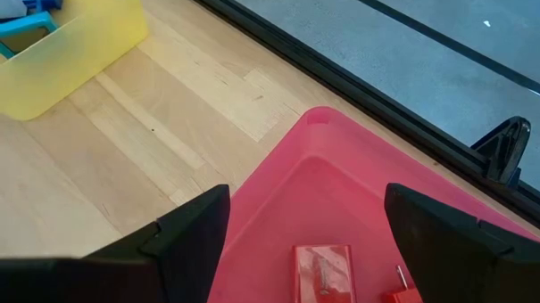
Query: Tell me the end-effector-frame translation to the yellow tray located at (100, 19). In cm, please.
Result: You'd move 19.2 cm to the left, 7.6 cm up and 21.4 cm forward.
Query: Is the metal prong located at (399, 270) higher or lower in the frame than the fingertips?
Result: In the frame, the metal prong located at (399, 270) appears lower than the fingertips.
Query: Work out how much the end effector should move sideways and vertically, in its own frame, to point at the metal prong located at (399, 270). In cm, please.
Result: To line the gripper up with the metal prong located at (399, 270) in its own frame, it should move 8.4 cm to the right and 12.2 cm down.
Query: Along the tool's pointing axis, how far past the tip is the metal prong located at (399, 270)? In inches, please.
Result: I'd say 3.6 in.
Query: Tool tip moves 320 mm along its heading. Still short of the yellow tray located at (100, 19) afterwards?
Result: No.
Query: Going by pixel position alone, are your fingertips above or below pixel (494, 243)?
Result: The fingertips appear above pixel (494, 243) in the 2D image.
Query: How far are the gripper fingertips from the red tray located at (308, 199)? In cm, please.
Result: 15.8 cm, roughly.
